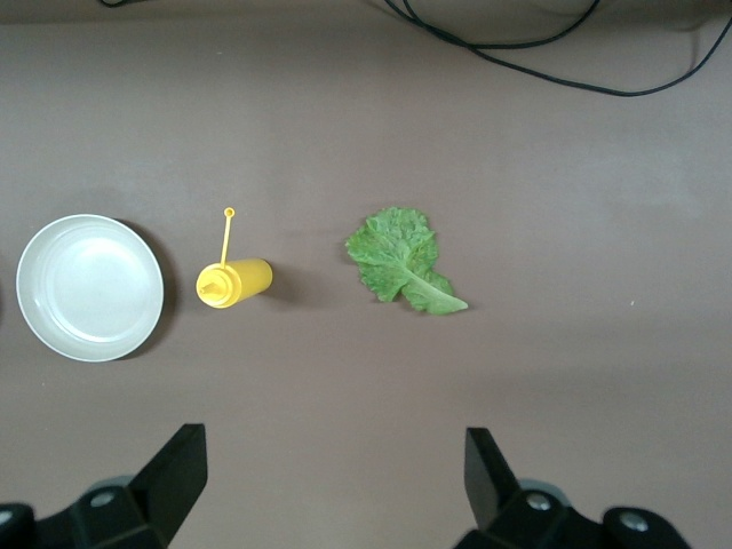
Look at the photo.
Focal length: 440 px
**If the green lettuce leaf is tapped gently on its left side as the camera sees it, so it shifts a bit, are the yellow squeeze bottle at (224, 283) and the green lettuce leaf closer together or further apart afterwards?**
further apart

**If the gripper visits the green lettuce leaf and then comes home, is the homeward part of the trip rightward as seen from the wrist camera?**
no

